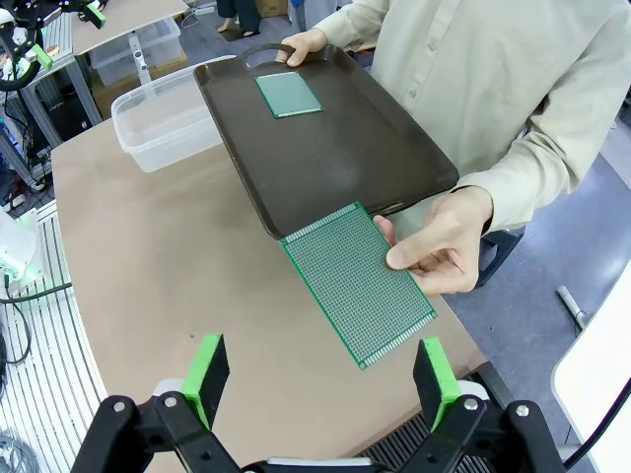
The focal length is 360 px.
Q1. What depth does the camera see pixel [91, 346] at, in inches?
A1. Roughly 20.3 inches from the viewpoint.

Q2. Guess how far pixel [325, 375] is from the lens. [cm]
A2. Roughly 53.7 centimeters from the viewpoint.

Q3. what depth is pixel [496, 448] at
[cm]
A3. Approximately 8.6 centimeters.

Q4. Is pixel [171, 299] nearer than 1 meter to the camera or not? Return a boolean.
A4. True

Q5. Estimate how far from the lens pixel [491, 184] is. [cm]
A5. Depth: 35.2 centimeters.

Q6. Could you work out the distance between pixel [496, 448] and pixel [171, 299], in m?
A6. 0.576 meters or so.

